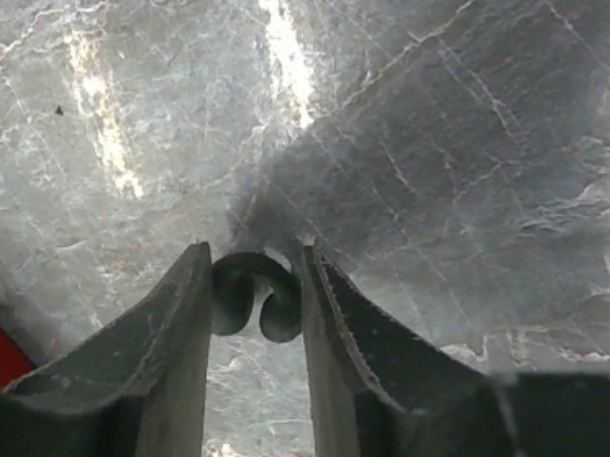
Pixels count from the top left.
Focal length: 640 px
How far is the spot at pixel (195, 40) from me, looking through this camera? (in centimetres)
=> 13.8 centimetres
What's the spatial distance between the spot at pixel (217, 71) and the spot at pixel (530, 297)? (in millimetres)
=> 84 millimetres
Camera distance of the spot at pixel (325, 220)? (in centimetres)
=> 14.9 centimetres
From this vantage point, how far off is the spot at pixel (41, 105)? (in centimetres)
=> 16.1 centimetres
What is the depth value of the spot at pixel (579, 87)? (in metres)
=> 0.118 metres
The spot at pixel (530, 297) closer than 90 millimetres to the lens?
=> no
